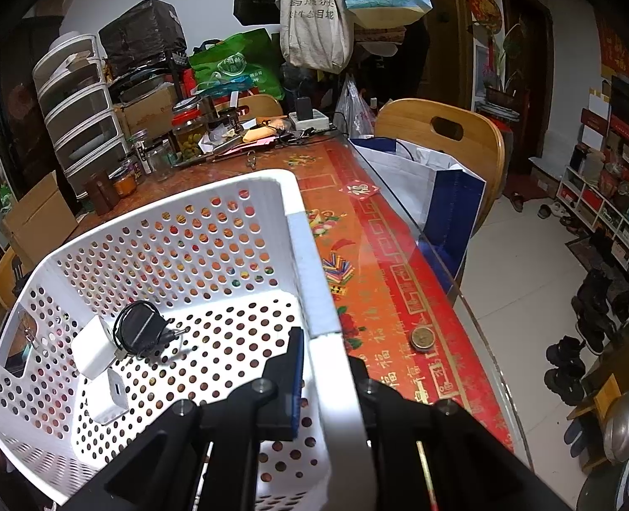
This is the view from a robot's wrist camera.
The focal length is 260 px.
**is pixel (320, 162) behind pixel (269, 147) depth-wise
(yes/no)**
No.

**How far is the white basket at (308, 249) from where the picture was taken, in cm? Number only.**
10.9

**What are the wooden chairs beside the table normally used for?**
They are normally used for sitting on.

**What's the depth of the black plug at (142, 328) in this frame, in cm? Number only.**
17.4

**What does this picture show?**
It shows a cluttered room at home, with my black gripper reaching over a white plastic basket by a red-covered table.

**Does pixel (509, 279) or pixel (198, 85) sit farther from the camera?**
pixel (509, 279)

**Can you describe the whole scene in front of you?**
I'm looking over a table with a red, patterned covering, and a white perforated basket holding white and black plug-like items sits close to my black gripper. Wooden chairs, jars, bags and a stack of plastic drawers surround the table. On the right, shoes are scattered over a pale floor near some shelves.

